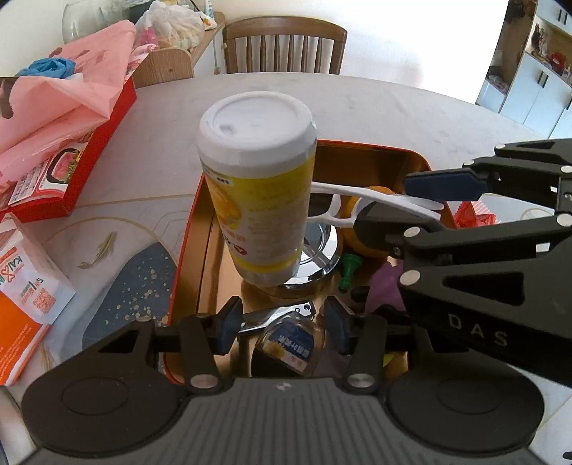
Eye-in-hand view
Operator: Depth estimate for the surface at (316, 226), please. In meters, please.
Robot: It's about 0.194 m away.
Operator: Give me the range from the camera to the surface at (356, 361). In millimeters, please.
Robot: Roughly 68 mm from the viewpoint.
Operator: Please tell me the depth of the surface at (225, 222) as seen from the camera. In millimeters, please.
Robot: The depth is 114 mm.
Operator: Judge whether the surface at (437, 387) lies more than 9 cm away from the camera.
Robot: no
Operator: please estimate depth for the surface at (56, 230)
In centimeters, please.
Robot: I'd say 22.4 cm.
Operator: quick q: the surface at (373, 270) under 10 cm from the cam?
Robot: no
